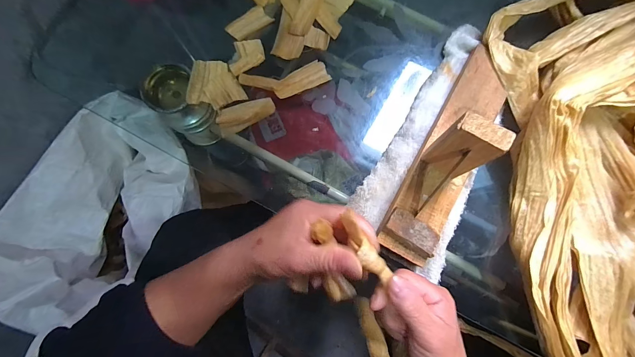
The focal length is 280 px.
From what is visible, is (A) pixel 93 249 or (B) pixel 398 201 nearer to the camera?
(B) pixel 398 201

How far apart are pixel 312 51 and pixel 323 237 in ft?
0.846

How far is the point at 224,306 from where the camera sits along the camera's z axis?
0.954ft

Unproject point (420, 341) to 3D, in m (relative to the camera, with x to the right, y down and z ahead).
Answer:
(0.087, 0.136, 0.237)

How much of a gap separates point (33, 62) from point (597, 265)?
28.44 inches

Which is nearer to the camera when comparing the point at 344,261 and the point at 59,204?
the point at 344,261

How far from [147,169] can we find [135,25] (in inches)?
9.91

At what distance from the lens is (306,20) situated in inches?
14.86

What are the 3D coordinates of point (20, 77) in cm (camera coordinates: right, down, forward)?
(-39.8, -13.6, 38.0)

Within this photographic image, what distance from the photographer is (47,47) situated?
1.275 ft

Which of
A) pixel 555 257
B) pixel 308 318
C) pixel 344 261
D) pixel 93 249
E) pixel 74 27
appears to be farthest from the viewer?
pixel 308 318

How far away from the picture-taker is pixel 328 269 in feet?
0.768

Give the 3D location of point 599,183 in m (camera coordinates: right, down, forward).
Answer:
(0.319, 0.006, 0.321)

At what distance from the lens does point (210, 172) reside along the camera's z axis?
2.164 feet

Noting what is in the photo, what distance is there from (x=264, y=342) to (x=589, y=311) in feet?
2.139

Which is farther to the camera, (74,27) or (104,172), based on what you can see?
(104,172)

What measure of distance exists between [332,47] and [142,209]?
0.368 metres

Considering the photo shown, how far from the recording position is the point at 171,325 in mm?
271

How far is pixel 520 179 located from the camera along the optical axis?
32.4cm

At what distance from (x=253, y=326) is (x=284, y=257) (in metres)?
0.579

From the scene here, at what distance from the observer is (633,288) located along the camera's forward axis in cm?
29.3

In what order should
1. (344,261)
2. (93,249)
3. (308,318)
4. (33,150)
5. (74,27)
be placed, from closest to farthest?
(344,261) < (74,27) < (33,150) < (93,249) < (308,318)

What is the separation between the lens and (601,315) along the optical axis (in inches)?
11.84
